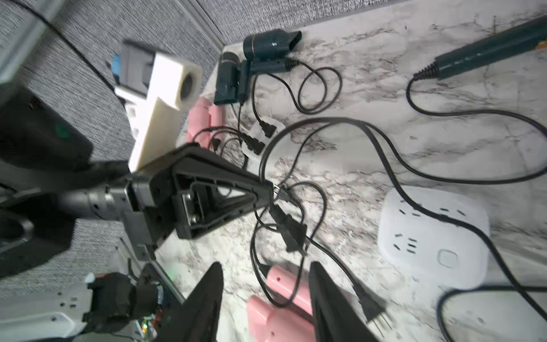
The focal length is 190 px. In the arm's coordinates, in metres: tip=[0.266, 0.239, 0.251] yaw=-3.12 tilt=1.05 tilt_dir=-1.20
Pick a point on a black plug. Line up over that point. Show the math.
Black plug: pixel (287, 221)
Going straight down, the gripper lands at: (353, 276)
Offset right in the picture ≈ -0.016 m
Offset up in the picture ≈ 0.039 m
Picture right, in the arm's axes = (cos(yaw), sin(yaw)) = (cos(-3.12), sin(-3.12)) = (-1.000, -0.022)
Picture up, in the arm's axes = (-sin(yaw), cos(yaw)) = (0.022, -1.000)
Move = offset right × picture right + offset up × picture up = -0.016 × (-1.000, -0.022) + 0.039 × (0.022, -1.000) = (0.017, -0.039) m
Target = tip + move = (0.266, 0.239) + (0.017, -0.039) = (0.283, 0.200) m
Length of the move = √(0.017² + (-0.039)²) = 0.043 m
Already lined up (within 0.02 m)? 0.043 ≥ 0.02, so no
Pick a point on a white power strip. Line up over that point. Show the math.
White power strip: pixel (430, 247)
Going straight down, the gripper lands at: (353, 276)
Offset right in the picture ≈ 0.096 m
Offset up in the picture ≈ 0.028 m
Picture right, in the arm's axes = (cos(yaw), sin(yaw)) = (cos(-3.12), sin(-3.12)) = (-1.000, -0.022)
Picture up, in the arm's axes = (-sin(yaw), cos(yaw)) = (0.022, -1.000)
Move = offset right × picture right + offset up × picture up = 0.096 × (-1.000, -0.022) + 0.028 × (0.022, -1.000) = (-0.095, -0.030) m
Target = tip + move = (0.266, 0.239) + (-0.095, -0.030) = (0.171, 0.209) m
Length of the move = √((-0.095)² + (-0.030)²) = 0.100 m
Already lined up (within 0.02 m)? 0.100 ≥ 0.02, so no
